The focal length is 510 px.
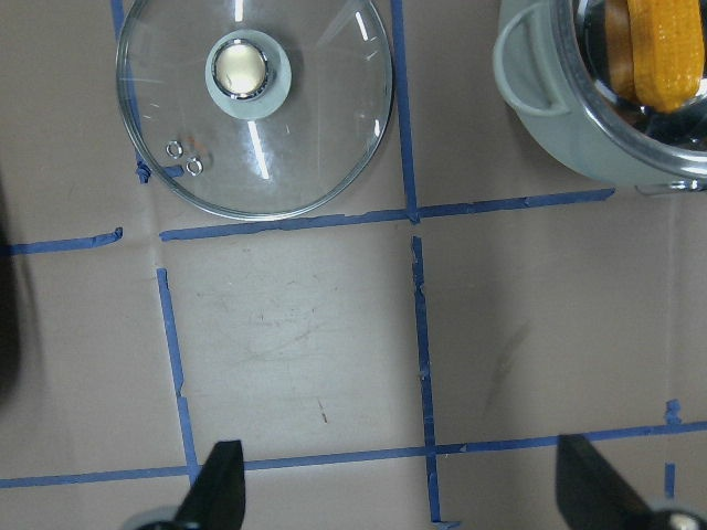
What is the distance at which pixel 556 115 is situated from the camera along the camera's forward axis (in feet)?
1.085

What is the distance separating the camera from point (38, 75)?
17.72 inches

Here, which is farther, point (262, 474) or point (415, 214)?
point (262, 474)

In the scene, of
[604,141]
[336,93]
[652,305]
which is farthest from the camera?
[652,305]

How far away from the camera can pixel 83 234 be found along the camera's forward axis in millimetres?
476

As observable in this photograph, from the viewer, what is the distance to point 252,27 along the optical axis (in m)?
0.442

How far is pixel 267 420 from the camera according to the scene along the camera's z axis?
0.509 m

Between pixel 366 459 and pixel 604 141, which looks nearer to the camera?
pixel 604 141

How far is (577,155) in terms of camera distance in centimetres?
36.3

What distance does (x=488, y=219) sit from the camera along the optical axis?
471 millimetres

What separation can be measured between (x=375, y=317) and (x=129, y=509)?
12.87 inches

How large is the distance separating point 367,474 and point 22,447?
351 millimetres

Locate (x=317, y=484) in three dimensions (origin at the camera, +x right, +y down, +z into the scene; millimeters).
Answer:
(-42, 225, 522)

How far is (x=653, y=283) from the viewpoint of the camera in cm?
48.1

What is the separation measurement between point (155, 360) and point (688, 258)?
1.696ft

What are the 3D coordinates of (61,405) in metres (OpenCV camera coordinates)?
(-0.296, 0.141, 0.507)

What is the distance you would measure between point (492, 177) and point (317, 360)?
239mm

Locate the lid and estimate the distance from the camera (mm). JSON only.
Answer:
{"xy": [309, 145], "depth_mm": 460}
